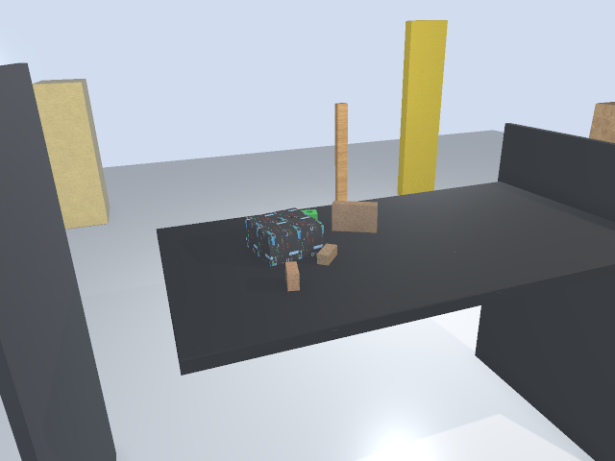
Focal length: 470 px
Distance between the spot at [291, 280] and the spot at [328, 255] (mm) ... 138
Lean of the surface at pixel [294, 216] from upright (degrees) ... 90
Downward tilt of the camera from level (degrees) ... 22
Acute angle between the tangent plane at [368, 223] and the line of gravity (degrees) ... 0
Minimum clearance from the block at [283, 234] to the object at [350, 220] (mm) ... 91
